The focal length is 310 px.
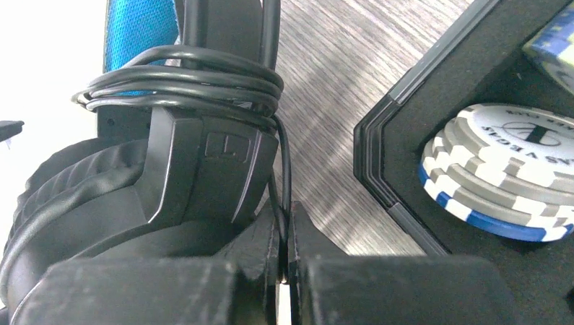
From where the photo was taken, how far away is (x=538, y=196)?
6.7 centimetres

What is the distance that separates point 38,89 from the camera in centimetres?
36.6

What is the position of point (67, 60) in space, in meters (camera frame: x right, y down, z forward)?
(-0.222, -0.103, 0.318)

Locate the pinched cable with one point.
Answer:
(183,82)

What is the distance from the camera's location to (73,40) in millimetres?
307

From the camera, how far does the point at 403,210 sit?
3.77 inches

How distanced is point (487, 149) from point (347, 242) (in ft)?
0.34

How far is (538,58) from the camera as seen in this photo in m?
0.07

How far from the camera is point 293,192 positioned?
7.14 inches

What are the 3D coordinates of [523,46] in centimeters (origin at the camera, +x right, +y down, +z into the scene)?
(5.7, -2.8, 7.4)

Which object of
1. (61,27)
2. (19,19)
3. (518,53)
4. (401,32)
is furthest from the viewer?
(19,19)

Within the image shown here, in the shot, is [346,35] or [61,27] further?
[61,27]

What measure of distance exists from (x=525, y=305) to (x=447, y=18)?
0.358ft

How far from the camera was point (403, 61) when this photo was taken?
0.460ft

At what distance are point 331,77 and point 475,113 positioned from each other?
8.7cm

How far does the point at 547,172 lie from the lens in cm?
6.6

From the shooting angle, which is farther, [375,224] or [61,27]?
[61,27]

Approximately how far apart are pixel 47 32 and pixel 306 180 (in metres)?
0.34
